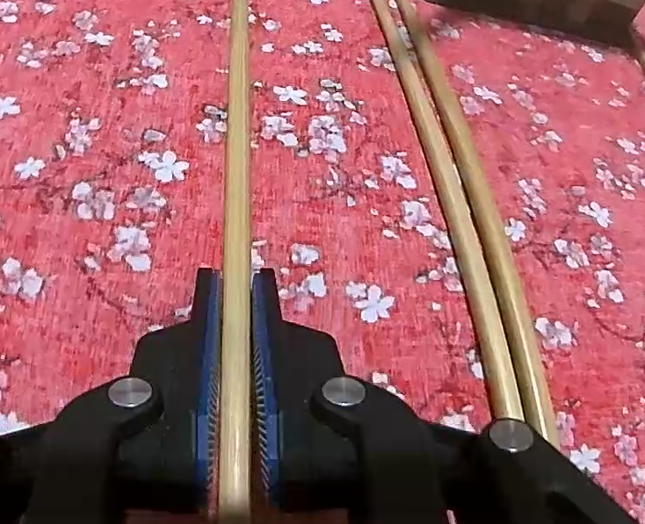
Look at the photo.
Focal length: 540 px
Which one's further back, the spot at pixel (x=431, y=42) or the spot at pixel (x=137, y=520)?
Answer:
The spot at pixel (x=431, y=42).
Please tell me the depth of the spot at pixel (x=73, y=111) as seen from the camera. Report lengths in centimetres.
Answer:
Approx. 14.9 cm.
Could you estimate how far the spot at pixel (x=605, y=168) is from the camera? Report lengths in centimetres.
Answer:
Approx. 19.3 cm.
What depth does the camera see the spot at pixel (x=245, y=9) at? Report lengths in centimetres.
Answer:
Approx. 18.6 cm.
